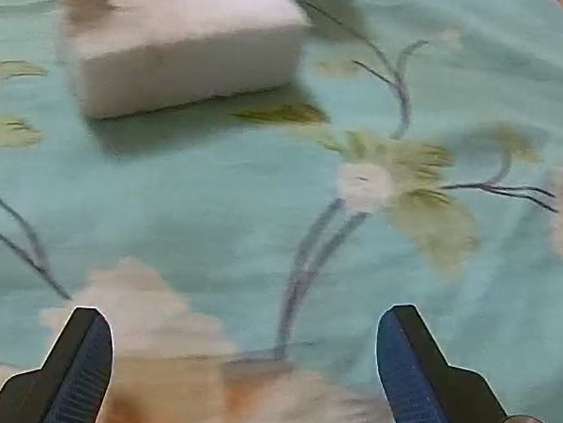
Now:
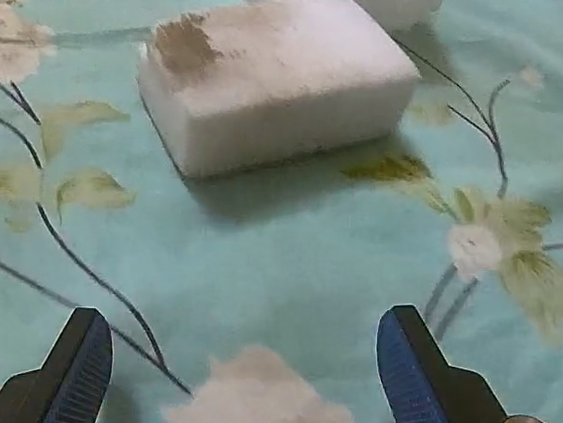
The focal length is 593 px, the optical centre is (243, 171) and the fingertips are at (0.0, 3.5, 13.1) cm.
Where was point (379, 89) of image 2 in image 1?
[264, 36]
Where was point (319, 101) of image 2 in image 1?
[204, 45]
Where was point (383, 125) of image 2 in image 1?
[277, 73]
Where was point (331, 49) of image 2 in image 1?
[222, 2]
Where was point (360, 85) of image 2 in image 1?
[244, 30]
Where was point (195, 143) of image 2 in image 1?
[91, 85]
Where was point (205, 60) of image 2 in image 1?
[103, 13]
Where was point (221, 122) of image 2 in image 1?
[113, 65]
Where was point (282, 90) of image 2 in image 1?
[169, 35]
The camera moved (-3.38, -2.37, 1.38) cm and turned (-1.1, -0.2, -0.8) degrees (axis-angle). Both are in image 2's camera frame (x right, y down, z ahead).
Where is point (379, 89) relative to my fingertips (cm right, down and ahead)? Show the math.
Same point in image 1: (264, 36)
Lens distortion: small
Corrected for the turn = (264, 36) rotated by (1.1, 0.2, 0.8) degrees = (268, 24)
Shift in x = 268 - 379 = -111 px
Pixels from centre = 268 - 243 = 25 px
Depth = (focal length * move right - pixels from centre * move ahead) / shift = (593 * (-3.38) - 25 * 1.38) / (-111) = (-2004.34 - 34.5) / (-111) = -2038.84 / (-111) = 18.4 cm
Right of the camera = (x - centre x) * depth / focal length = (379 - 243) * 18.4 / 593 = 4.2 cm
Down from the camera = (y - centre y) * depth / focal length = (89 - 171) * 18.4 / 593 = -2.5 cm
Offset = (right, down, depth) - fingertips = (4.2, -2.5, 18.4) - (0.0, 3.5, 13.1) = (4.2, -6.0, 5.3) cm
Would the fingertips close on that exact spot? no
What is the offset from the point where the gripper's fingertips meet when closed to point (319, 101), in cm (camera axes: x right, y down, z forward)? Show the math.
Same point in image 1: (204, 45)
Lens distortion: small
Corrected for the turn = (204, 45) rotated by (1.1, 0.2, 0.8) degrees = (208, 33)
Shift in x = 208 - 319 = -111 px
Pixels from centre = 208 - 243 = -35 px
Depth = (focal length * move right - pixels from centre * move ahead) / shift = (593 * (-3.38) - (-35) * 1.38) / (-111) = (-2004.34 - (-48.3)) / (-111) = -1956.04 / (-111) = 17.6 cm
Right of the camera = (x - centre x) * depth / focal length = (319 - 243) * 17.6 / 593 = 2.3 cm
Down from the camera = (y - centre y) * depth / focal length = (101 - 171) * 17.6 / 593 = -2.1 cm
Offset = (right, down, depth) - fingertips = (2.3, -2.1, 17.6) - (0.0, 3.5, 13.1) = (2.3, -5.6, 4.5) cm
Would the fingertips close on that exact spot? no
